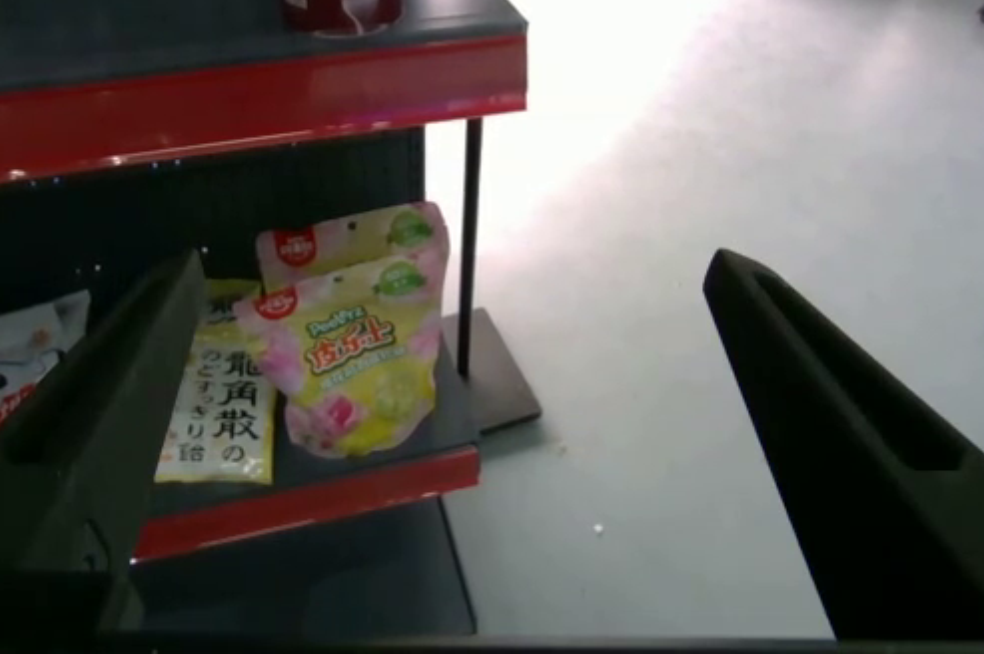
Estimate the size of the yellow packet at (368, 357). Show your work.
Actual size: about 15.9 cm
Edge pixels: (275, 384), (440, 337)
Size in the image = sqrt((440 - 275)^2 + (384 - 337)^2) = 172 px
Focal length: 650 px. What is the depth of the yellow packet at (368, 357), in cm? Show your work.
Depth = focal length * actual size / size in the image = 650 * 15.9 / 172 = 60.1 cm
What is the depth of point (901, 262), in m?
1.683
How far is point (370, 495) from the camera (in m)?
0.667
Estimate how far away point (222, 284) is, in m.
0.826
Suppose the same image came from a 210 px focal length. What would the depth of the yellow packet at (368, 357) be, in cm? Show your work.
Depth = focal length * actual size / size in the image = 210 * 15.9 / 172 = 19.4 cm
